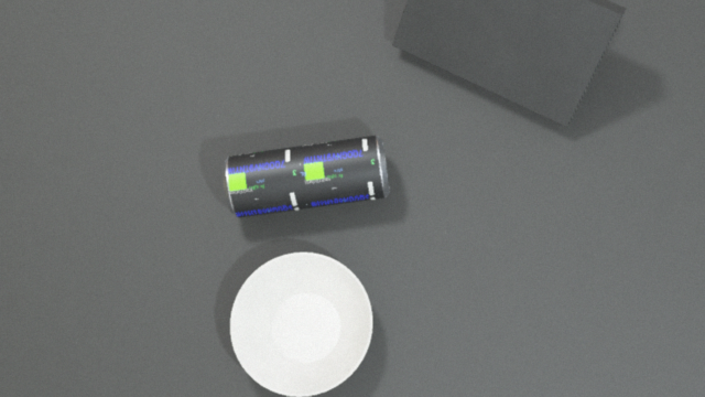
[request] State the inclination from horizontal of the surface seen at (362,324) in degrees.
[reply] 49 deg
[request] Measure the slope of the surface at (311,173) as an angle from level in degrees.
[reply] 14 deg
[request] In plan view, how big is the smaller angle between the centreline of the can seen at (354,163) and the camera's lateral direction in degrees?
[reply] 7 deg
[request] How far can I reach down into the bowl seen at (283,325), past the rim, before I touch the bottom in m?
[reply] 0.029m
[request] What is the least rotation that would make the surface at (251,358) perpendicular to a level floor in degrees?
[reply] 42 deg
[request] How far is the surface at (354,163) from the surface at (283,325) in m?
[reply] 0.148m
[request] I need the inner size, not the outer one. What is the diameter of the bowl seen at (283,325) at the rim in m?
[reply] 0.111m
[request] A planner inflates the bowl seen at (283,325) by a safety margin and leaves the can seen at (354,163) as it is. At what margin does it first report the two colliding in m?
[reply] 0.039m
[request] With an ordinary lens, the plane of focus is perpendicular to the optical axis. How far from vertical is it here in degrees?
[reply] 73 deg
